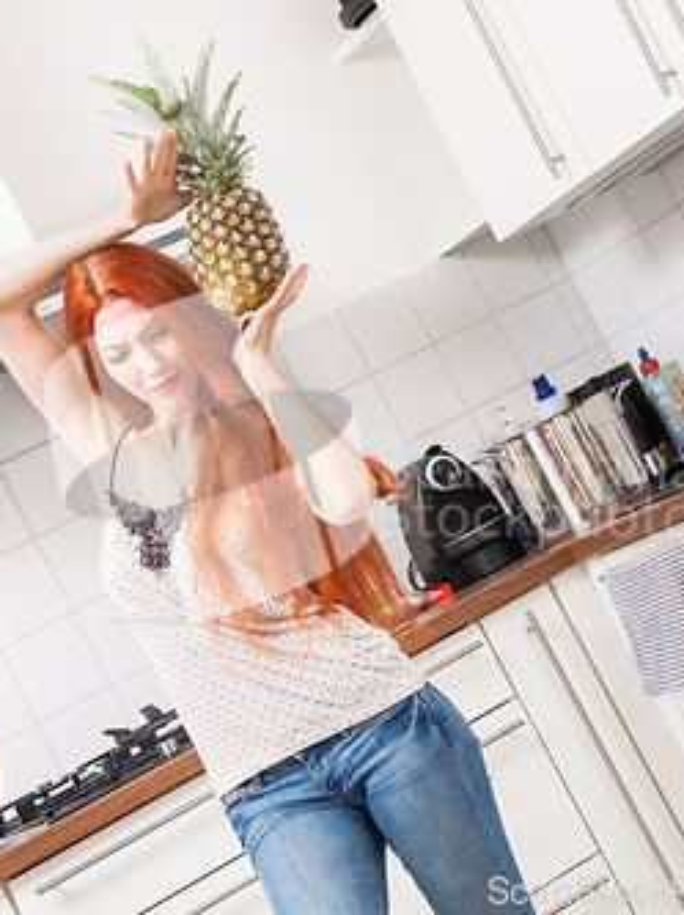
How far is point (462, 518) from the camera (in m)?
3.197
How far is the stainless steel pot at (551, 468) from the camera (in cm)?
331.6
